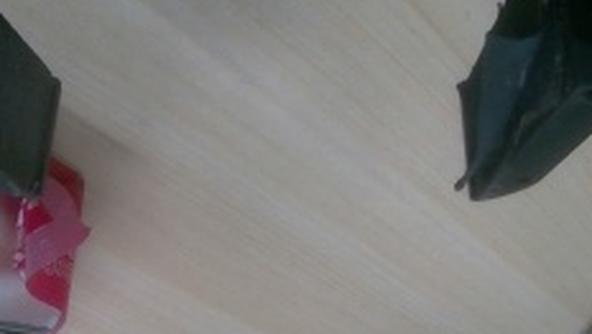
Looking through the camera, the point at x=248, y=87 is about 5.9 inches away.
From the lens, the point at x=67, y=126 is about 6.1 inches away.
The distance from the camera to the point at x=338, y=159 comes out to 6.5 inches.
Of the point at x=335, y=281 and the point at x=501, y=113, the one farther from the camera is the point at x=335, y=281.
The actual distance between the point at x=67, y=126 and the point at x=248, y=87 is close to 2.0 inches.
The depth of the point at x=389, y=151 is 6.4 inches.
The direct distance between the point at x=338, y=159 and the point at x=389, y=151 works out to 0.6 inches.
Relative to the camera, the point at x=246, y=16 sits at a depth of 5.5 inches.
